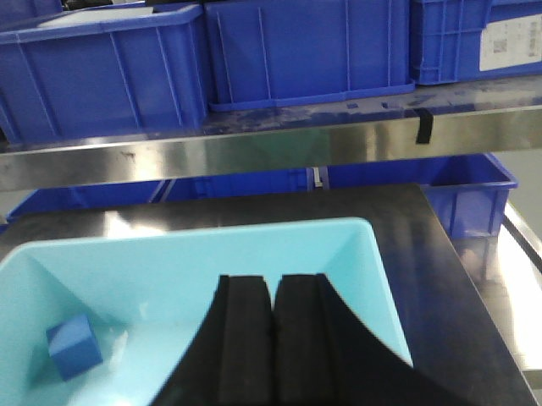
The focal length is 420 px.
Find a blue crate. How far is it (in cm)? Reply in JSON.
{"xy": [283, 52], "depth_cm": 69.3}
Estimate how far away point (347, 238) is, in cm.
36.6
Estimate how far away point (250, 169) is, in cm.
59.3
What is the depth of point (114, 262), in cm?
38.8
